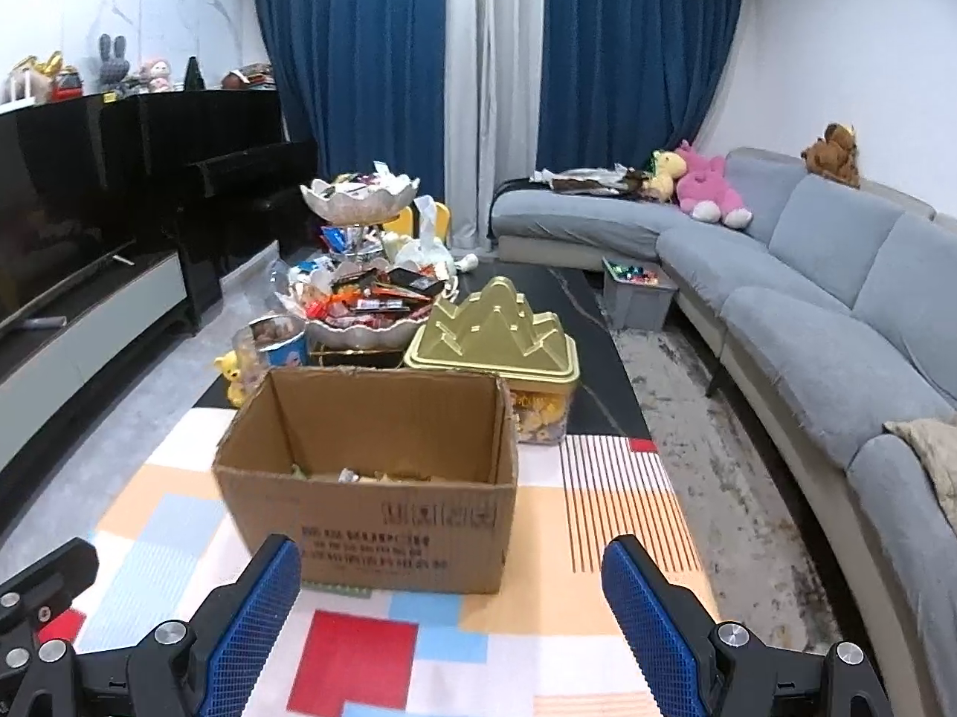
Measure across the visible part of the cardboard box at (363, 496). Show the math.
Physical size ≈ 20.4 cm
Opposite edges: (359, 586), (370, 369)
Size in pixels = √((370 − 359)² + (586 − 369)²) = 217 px
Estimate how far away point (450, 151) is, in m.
2.370
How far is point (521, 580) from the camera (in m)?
0.416
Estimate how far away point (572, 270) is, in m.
1.154
